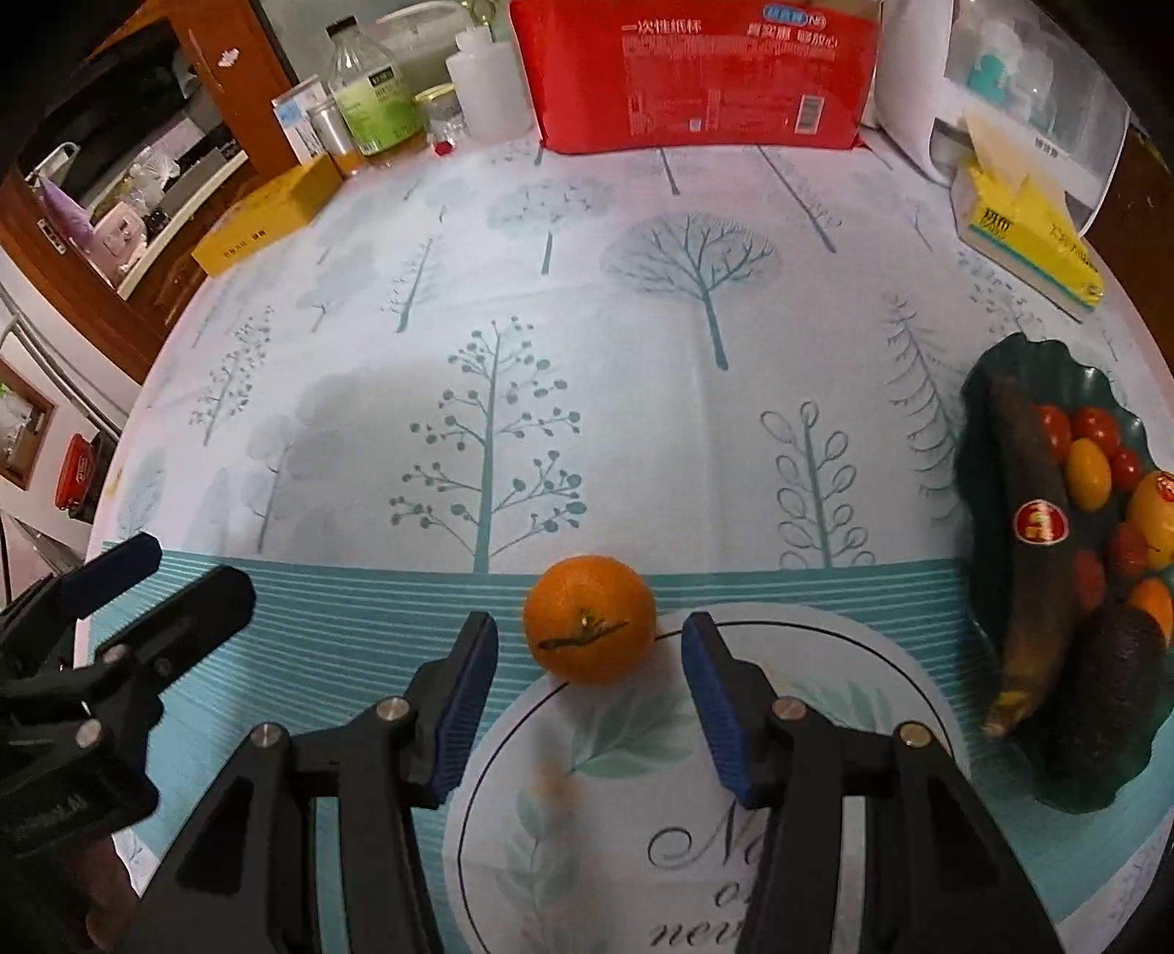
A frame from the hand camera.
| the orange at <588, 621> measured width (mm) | 38 |
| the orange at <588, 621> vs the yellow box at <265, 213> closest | orange |
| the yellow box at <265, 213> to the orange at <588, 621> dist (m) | 0.490 |
